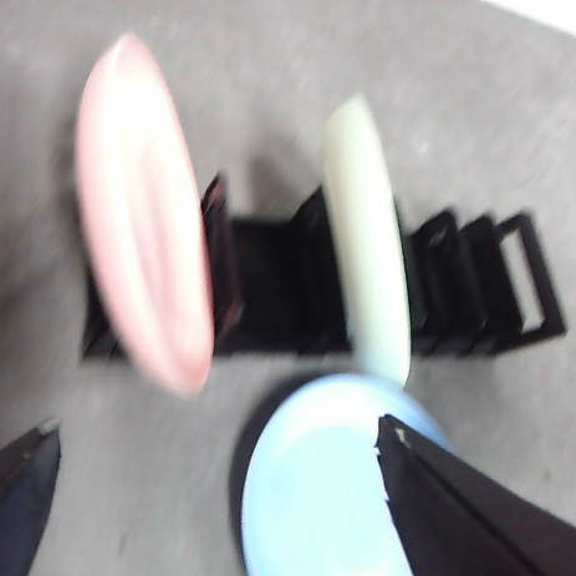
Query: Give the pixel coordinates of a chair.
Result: This photo doesn't show any chair.
